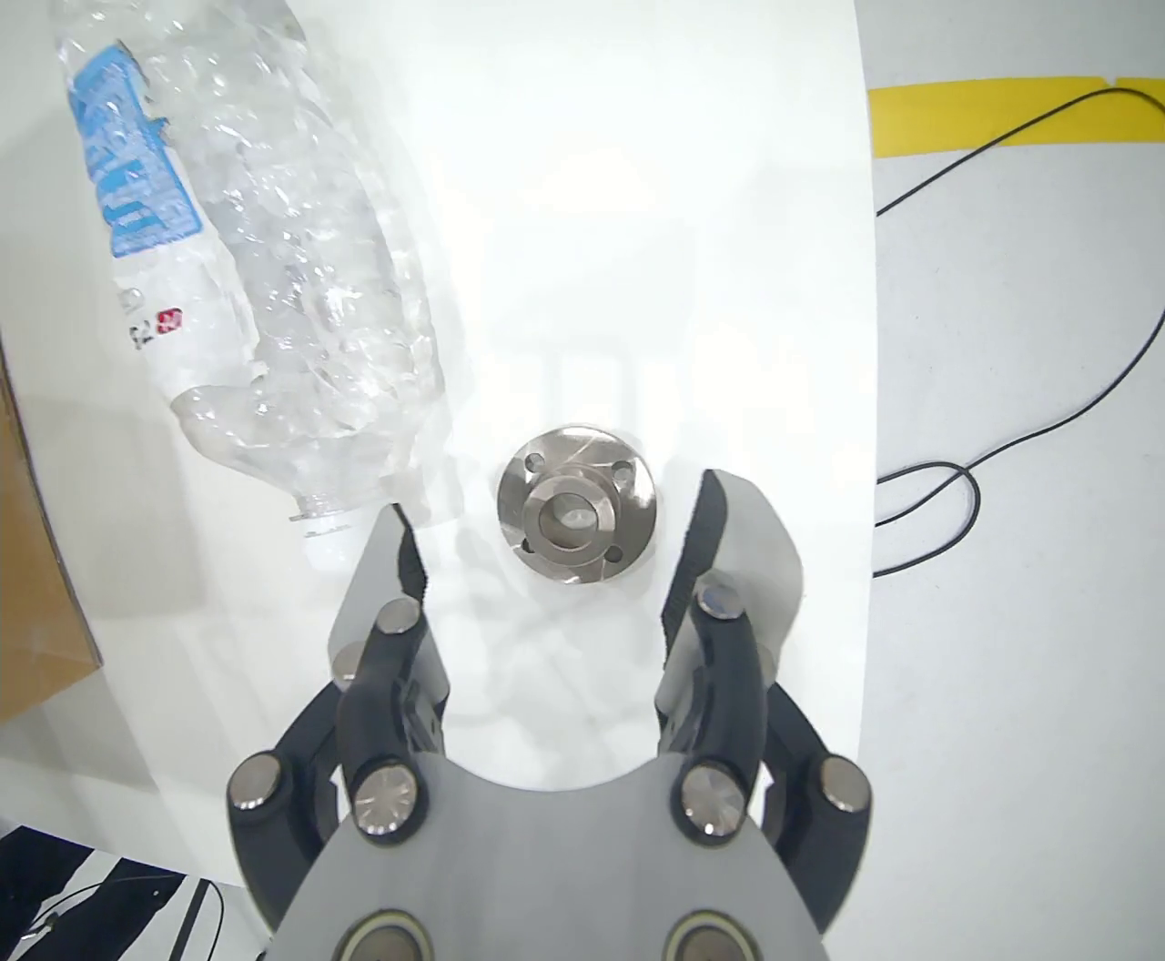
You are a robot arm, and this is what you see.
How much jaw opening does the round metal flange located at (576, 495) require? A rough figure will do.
6cm
